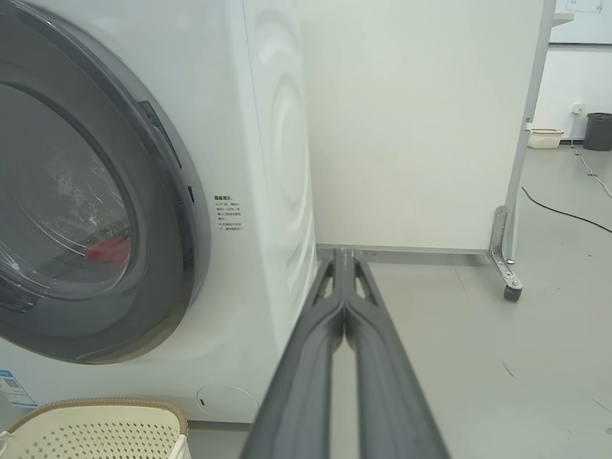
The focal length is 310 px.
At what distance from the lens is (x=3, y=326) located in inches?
18.39

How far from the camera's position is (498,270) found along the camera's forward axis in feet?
2.893

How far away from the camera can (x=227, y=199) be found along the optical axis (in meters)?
0.367

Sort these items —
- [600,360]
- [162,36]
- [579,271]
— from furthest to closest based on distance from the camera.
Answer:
[579,271], [600,360], [162,36]

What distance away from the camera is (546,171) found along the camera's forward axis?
1.872 m

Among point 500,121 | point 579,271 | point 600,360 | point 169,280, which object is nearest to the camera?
point 169,280

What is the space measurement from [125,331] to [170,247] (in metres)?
0.155

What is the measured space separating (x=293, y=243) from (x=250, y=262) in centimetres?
16.7

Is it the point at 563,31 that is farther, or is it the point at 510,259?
the point at 563,31

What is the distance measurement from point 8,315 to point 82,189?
211mm

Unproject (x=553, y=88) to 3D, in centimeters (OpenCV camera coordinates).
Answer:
(198.2, -113.0, 230.0)

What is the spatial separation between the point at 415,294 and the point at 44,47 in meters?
0.908

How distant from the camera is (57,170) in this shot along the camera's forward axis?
44.9cm

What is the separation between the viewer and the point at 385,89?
0.799 meters

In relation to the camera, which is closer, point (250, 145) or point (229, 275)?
point (250, 145)

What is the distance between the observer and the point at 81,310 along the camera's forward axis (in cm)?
45.6

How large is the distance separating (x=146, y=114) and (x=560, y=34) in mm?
2998

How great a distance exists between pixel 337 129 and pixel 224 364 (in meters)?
0.651

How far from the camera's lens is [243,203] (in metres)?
0.368

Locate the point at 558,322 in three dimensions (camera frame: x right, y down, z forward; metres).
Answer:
(0.652, 0.241, 0.748)

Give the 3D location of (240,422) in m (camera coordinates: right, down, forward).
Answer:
(-0.116, 0.344, 0.561)

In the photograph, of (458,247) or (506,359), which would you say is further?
(458,247)

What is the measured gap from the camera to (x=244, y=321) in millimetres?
449
